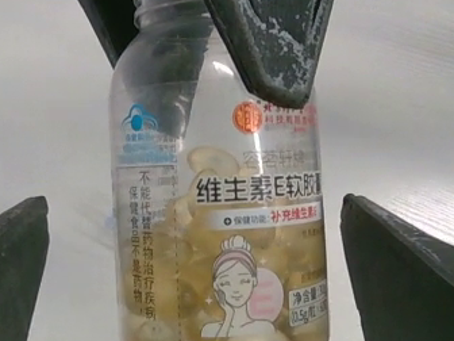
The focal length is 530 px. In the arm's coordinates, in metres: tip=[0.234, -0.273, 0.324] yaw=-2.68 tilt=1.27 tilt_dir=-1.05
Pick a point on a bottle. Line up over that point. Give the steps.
Bottle: pixel (219, 203)
Spot straight below the gripper: (195, 208)
Gap right in the image ~ 0.013 m
Gap up in the image ~ -0.010 m
Image right, in the arm's axes = (cos(yaw), sin(yaw)) = (cos(-2.68), sin(-2.68)) = (-0.895, -0.445)
Image up, in the arm's axes = (-sin(yaw), cos(yaw)) = (0.445, -0.895)
Move = gap right * image right + gap up * image up = 0.013 * (-0.895, -0.445) + (-0.010) * (0.445, -0.895) = (-0.016, 0.003) m
Goal = tip + move = (0.234, -0.273) + (-0.016, 0.003) = (0.218, -0.270) m
Length of the move = sqrt((-0.016)**2 + 0.003**2) = 0.016 m
Lined up before the move (within 0.02 m)? 0.016 < 0.02, so yes
